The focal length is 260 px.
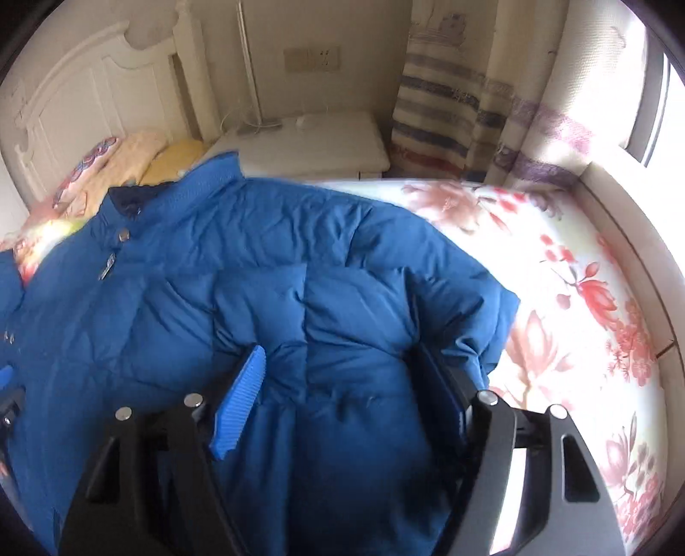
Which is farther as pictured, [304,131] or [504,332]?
[304,131]

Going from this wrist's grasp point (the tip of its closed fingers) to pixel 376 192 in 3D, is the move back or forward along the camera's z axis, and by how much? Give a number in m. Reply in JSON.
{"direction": "forward", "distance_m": 0.086}

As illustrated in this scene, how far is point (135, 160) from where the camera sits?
594 mm

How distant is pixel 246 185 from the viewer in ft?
0.607

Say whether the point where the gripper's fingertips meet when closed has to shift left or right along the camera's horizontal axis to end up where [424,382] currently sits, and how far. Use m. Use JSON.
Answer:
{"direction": "right", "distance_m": 0.031}

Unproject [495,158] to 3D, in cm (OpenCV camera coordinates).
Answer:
(17.3, -13.7, 23.9)

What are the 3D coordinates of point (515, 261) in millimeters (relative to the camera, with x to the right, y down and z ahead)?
(127, -13, 165)

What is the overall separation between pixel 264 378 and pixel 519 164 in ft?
0.943

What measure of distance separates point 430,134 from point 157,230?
56.6 centimetres

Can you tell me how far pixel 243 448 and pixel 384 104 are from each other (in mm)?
950

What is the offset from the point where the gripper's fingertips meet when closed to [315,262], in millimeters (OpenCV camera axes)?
(-15, -45, 4)

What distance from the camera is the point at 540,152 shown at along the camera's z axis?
182 mm

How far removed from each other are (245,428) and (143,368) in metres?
0.068

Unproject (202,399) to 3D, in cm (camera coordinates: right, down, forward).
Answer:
(-4.5, 3.8, 6.9)

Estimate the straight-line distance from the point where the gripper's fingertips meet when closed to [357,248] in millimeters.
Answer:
53

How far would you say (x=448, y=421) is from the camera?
73 mm

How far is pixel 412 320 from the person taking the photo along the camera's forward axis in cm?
11.3

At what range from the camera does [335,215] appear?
150 mm

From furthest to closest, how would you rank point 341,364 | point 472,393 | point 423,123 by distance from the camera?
point 423,123, point 341,364, point 472,393

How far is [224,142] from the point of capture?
0.679 m

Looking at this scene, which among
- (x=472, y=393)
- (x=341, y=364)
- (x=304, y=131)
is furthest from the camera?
(x=304, y=131)

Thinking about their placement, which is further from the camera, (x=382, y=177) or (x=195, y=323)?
(x=382, y=177)

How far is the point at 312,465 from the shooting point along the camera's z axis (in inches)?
2.99

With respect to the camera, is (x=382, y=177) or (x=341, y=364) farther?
(x=382, y=177)

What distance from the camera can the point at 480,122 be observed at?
34.4 cm

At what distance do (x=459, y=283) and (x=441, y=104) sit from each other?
0.532 meters

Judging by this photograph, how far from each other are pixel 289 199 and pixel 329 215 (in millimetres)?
35
